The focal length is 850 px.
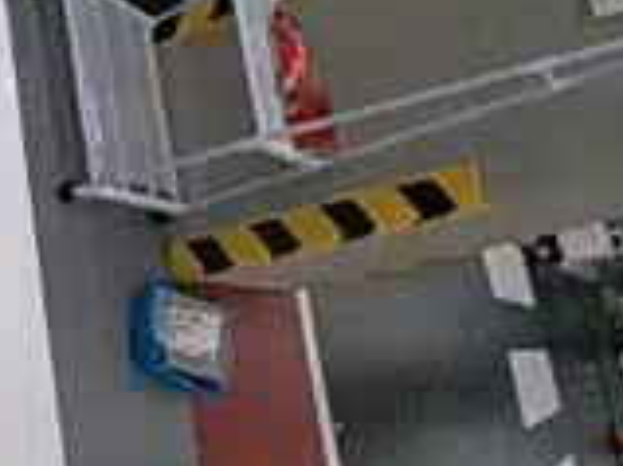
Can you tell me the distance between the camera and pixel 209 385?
206.3 centimetres

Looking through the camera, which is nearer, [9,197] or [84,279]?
[9,197]

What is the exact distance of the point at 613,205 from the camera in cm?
236.0

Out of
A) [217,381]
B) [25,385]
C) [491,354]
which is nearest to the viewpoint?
[25,385]

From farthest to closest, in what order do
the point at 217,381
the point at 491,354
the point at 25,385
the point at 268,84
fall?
1. the point at 491,354
2. the point at 217,381
3. the point at 268,84
4. the point at 25,385

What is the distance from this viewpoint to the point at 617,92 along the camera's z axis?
1.84 m

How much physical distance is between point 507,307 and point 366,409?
365.6 cm

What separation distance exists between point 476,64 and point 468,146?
0.602 ft

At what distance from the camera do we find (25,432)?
0.41 m

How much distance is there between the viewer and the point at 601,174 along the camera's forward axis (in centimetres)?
192.6

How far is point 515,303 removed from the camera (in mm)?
7094

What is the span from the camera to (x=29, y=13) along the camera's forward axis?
1887 millimetres

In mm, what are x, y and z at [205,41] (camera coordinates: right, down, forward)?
(-283, -505, 2217)

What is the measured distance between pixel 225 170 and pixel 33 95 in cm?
51.9

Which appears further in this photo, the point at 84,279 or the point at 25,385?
the point at 84,279

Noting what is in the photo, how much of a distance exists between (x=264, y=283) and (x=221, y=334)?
0.54 metres

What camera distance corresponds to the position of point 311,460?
2.77m

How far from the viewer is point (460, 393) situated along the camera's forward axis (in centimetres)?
480.7

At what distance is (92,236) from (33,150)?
0.820ft

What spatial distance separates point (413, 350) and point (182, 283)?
2092 millimetres

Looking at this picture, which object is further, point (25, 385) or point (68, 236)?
point (68, 236)

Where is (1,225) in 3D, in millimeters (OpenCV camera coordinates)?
(-165, -4, 434)

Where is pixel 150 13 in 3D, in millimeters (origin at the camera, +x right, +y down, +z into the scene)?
(-451, -613, 2327)
